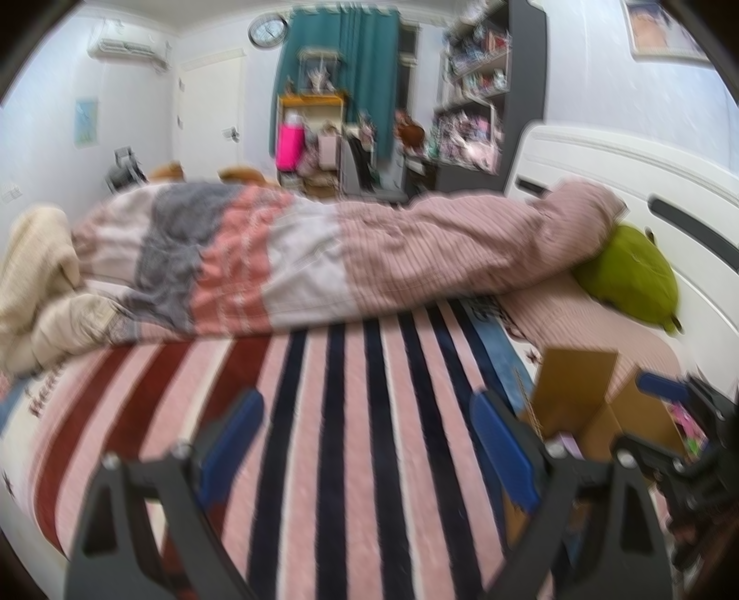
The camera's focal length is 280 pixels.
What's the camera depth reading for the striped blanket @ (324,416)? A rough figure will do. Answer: roughly 15 inches
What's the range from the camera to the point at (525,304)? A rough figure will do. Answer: roughly 22 inches
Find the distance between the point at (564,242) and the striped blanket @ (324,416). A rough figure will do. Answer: roughly 23 inches
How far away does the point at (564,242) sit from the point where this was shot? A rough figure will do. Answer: roughly 19 inches
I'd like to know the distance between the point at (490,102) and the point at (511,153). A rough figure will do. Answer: roughly 19 inches
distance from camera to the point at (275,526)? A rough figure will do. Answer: roughly 9 inches
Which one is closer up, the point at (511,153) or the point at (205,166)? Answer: the point at (511,153)
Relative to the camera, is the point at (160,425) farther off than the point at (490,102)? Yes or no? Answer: no
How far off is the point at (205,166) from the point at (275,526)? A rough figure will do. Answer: roughly 130 inches
